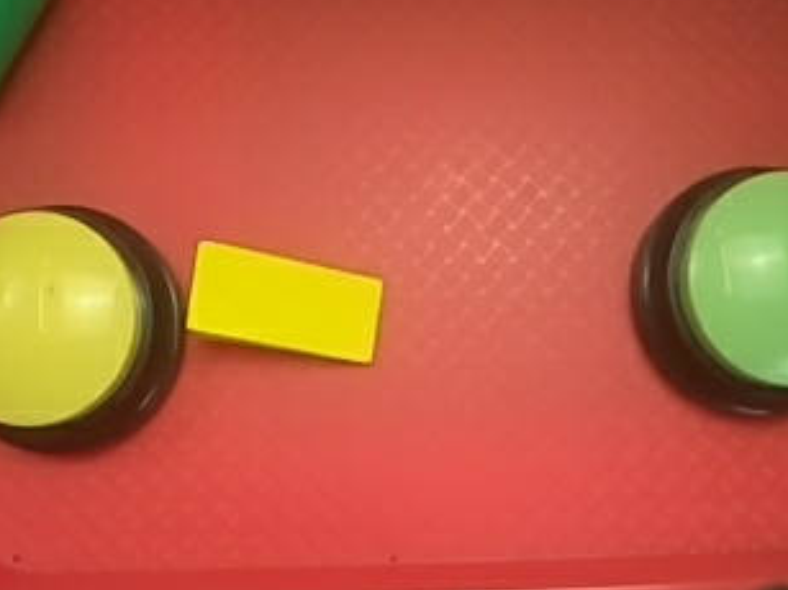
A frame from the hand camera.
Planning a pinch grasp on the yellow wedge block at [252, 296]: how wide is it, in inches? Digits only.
1.2
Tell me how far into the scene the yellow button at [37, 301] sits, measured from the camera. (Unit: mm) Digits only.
267
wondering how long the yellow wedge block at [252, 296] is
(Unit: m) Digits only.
0.063
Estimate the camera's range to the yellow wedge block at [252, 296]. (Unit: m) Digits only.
0.280
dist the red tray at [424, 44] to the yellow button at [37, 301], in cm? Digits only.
16.3
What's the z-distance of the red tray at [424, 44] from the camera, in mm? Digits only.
305
